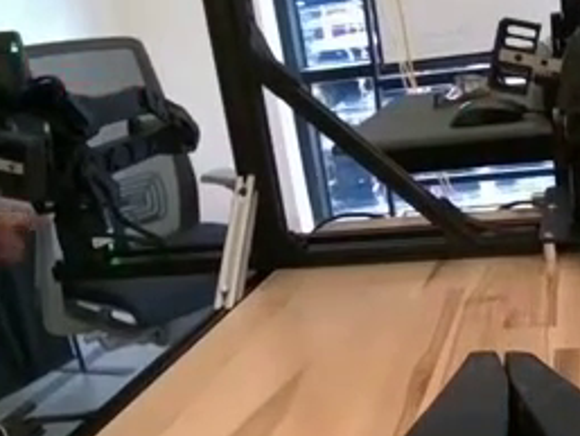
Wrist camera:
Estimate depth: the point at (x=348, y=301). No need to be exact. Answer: 70 centimeters
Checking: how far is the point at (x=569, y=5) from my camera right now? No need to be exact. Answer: 59 centimeters
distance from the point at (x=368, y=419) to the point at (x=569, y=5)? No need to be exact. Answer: 38 centimeters
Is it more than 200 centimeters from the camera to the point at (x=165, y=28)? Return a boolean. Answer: true
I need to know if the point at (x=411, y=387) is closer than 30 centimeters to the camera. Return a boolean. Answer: false
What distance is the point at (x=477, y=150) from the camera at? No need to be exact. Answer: 113 centimeters
